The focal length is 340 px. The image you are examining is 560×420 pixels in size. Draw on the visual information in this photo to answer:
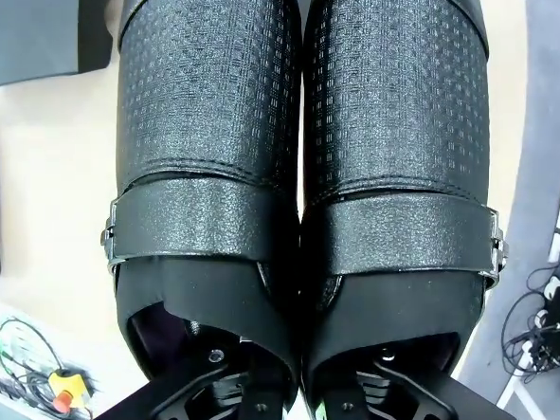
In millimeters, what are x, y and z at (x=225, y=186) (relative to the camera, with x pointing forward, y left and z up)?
(105, 17, 7)

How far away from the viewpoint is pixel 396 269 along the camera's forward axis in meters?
0.096

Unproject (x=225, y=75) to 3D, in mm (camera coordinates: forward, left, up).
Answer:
(109, 18, 45)

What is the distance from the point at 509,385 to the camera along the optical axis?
4.419 feet

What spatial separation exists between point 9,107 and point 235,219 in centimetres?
50.5

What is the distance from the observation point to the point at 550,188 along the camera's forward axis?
1165mm

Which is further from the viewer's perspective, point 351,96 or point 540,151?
point 540,151

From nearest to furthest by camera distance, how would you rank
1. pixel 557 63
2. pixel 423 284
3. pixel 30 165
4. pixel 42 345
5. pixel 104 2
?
pixel 423 284 → pixel 104 2 → pixel 30 165 → pixel 42 345 → pixel 557 63

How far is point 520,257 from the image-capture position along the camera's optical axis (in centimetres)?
124.1

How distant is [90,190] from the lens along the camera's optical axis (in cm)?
38.8

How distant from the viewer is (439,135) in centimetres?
10.3

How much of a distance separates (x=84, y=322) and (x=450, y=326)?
19.41 inches

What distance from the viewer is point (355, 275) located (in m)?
0.101

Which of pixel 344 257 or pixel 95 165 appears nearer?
pixel 344 257

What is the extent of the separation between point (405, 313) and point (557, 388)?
6.883 feet

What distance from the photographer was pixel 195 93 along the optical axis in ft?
0.356

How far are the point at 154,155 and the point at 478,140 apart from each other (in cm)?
11.5

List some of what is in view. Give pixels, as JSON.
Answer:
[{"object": "held shoes", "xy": [302, 167]}]
